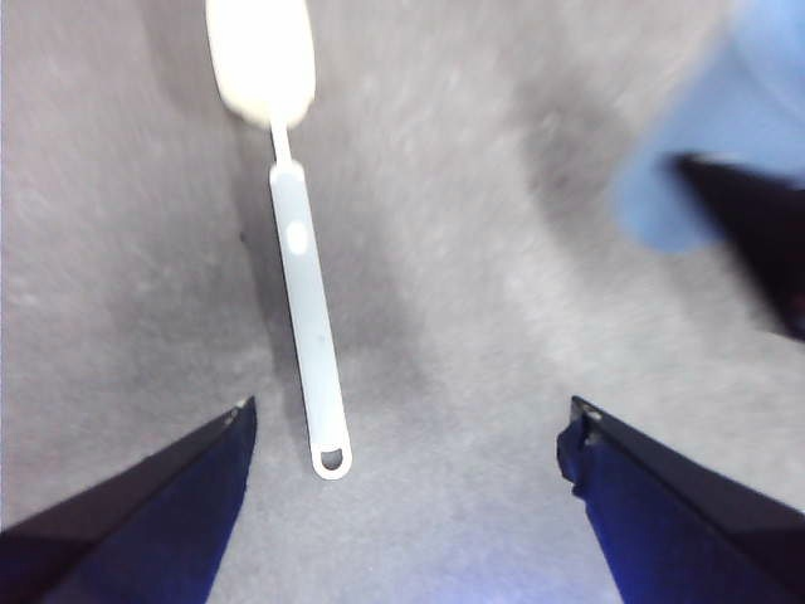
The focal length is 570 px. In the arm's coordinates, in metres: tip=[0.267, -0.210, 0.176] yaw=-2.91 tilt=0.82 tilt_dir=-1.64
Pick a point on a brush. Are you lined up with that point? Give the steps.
Brush: pixel (306, 330)
Spot straight below the gripper: (310, 490)
Offset right in the picture ≈ -0.010 m
Offset up in the picture ≈ 0.077 m
Picture right, in the arm's axes = (cos(yaw), sin(yaw)) = (cos(-2.91), sin(-2.91)) = (-0.973, -0.230)
Picture up, in the arm's axes = (-sin(yaw), cos(yaw)) = (0.230, -0.973)
Move = offset right · picture right + offset up · picture up = -0.010 · (-0.973, -0.230) + 0.077 · (0.230, -0.973) = (0.027, -0.073) m
Goal = tip + move = (0.267, -0.210) + (0.027, -0.073) = (0.294, -0.283) m
Distance to move = √(0.027² + (-0.073)²) = 0.078 m
Lined up (within 0.02 m)? 0.078 ≥ 0.02, so no
